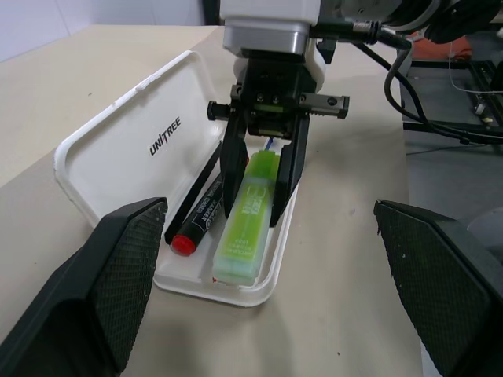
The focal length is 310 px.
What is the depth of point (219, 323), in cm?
20.2
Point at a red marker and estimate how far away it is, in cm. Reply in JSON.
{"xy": [196, 220], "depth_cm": 23.4}
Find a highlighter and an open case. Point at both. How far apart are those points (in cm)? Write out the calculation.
Highlighter: pixel (247, 220), depth ≈ 18.4 cm
Open case: pixel (126, 153), depth ≈ 20.6 cm
Gap in the image plane ≈ 9.2 cm
Depth gap = 20.6 - 18.4 = 2.2 cm
Distance = √(gap in the image plane² + depth gap²) = √(9.2² + 2.2²) = 9.5 cm
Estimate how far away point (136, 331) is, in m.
0.08
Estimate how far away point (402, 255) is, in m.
0.09
